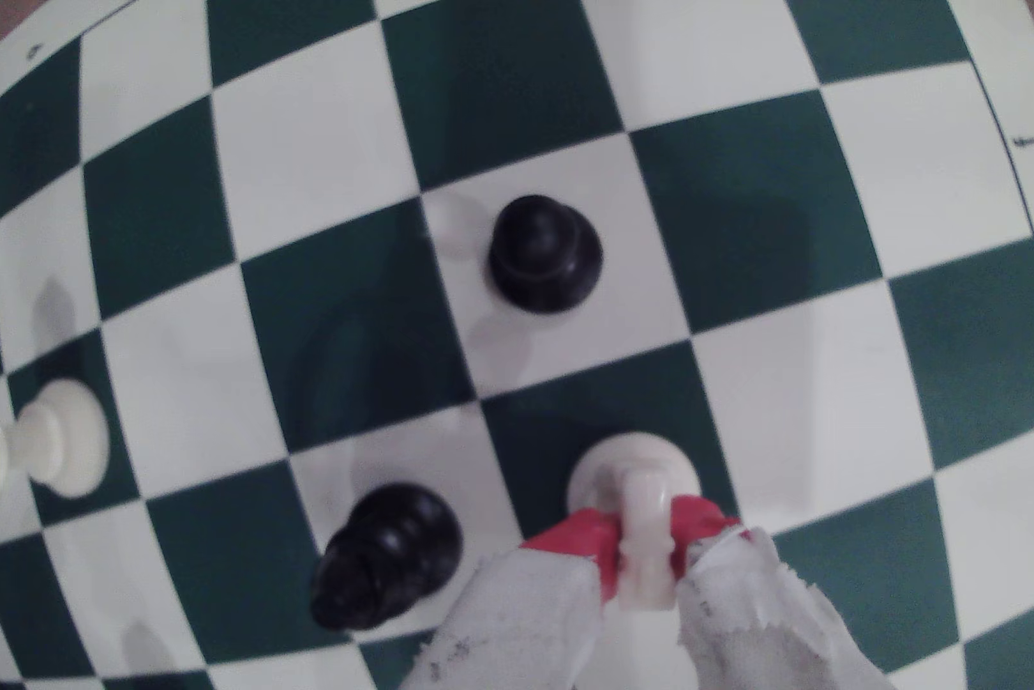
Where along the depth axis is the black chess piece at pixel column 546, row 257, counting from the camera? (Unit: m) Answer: 0.101 meters
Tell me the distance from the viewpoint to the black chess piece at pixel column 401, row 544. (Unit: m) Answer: 0.111 meters
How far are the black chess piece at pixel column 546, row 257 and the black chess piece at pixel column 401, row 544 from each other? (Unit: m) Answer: 0.047 meters
